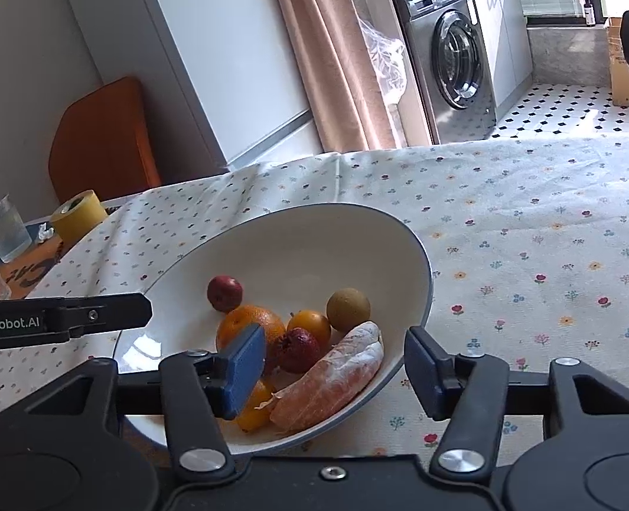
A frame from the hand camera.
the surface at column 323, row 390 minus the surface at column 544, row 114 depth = -1.766 meters
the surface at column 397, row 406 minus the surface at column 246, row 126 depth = -0.864 meters
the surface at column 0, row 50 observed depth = 0.987 meters
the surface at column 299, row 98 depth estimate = 1.182 meters
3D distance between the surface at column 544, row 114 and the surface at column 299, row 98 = 1.481 meters
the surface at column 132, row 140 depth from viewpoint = 1.043 meters
